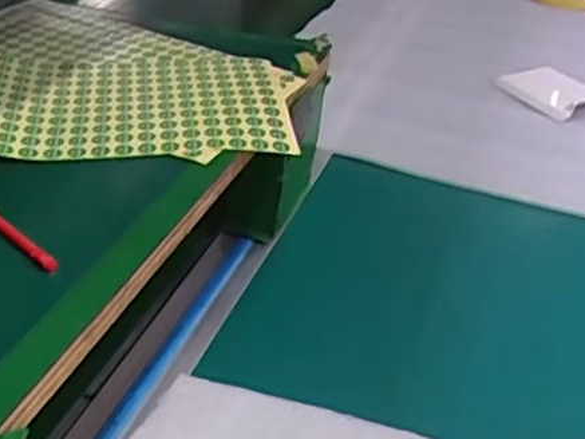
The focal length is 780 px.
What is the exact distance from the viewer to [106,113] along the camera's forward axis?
44.4 centimetres

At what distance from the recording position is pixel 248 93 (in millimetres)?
471

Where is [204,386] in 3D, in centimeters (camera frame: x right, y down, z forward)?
(-4.6, 8.8, 41.2)

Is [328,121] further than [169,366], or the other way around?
[328,121]

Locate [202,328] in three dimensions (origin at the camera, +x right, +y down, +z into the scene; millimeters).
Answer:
(-52, 64, 458)

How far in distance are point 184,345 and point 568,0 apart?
2.664ft

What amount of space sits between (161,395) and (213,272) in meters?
0.12

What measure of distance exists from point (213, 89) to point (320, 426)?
0.21m

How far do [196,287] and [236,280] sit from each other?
26 millimetres

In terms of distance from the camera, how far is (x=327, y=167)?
24.73 inches

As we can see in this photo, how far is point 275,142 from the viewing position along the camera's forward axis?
1.401 ft

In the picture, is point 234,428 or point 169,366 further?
point 169,366

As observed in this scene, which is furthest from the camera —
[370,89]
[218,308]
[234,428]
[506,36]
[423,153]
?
[506,36]

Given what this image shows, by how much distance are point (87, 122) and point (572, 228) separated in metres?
0.35

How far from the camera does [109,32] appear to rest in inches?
21.79

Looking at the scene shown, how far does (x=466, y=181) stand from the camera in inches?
24.33

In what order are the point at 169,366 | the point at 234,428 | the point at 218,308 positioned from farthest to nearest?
the point at 218,308 > the point at 169,366 > the point at 234,428

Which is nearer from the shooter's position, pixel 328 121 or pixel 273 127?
pixel 273 127

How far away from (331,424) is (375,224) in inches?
8.04

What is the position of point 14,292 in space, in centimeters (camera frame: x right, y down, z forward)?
(-11.8, 3.1, 33.2)

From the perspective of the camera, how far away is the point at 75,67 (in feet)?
1.63

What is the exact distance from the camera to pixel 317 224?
0.57 metres

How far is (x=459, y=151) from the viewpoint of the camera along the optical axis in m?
0.65
